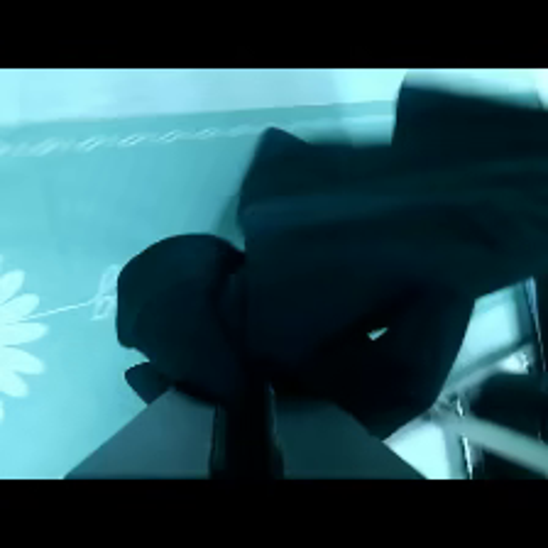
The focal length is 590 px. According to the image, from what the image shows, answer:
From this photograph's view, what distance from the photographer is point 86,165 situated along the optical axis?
1.395 feet

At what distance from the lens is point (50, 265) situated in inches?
15.71

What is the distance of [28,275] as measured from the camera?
38.9cm

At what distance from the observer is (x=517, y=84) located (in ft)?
2.61

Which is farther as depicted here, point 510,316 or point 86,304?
point 510,316

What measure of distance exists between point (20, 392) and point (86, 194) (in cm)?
14.5

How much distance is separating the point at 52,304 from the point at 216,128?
0.21 metres

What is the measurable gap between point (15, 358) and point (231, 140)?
9.93 inches

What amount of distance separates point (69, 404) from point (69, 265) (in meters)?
0.10

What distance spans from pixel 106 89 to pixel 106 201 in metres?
0.09

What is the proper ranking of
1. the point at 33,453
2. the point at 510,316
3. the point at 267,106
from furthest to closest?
the point at 510,316
the point at 267,106
the point at 33,453

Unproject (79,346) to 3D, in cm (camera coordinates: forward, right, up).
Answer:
(40.4, -12.1, -4.3)

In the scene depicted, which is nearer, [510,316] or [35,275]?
[35,275]

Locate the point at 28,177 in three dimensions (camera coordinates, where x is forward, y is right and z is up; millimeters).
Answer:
(399, -154, 72)

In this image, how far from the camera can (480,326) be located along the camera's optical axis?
0.70 m

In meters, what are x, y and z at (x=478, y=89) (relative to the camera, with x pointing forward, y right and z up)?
(0.740, 0.281, 0.245)

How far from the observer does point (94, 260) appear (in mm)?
419

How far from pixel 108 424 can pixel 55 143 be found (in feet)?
0.66

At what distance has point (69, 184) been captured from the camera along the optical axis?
1.364 feet

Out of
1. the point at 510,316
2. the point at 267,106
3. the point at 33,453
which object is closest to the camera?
the point at 33,453

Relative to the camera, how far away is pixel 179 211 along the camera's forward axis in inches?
18.37

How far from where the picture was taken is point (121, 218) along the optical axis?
43.5 cm

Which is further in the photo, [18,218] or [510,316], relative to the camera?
[510,316]
